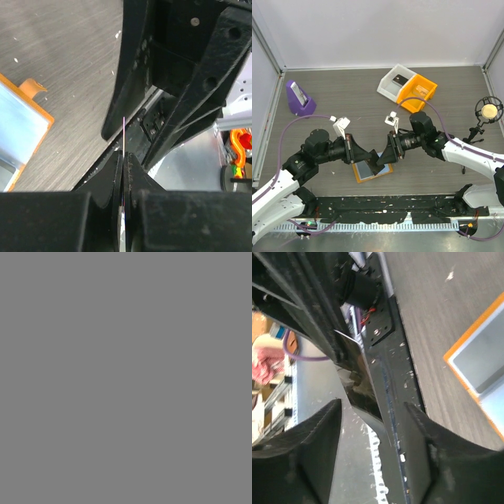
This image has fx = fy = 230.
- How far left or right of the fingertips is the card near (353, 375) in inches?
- left: 0.4 inches
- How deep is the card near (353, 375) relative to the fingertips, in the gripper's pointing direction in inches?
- roughly 0.3 inches
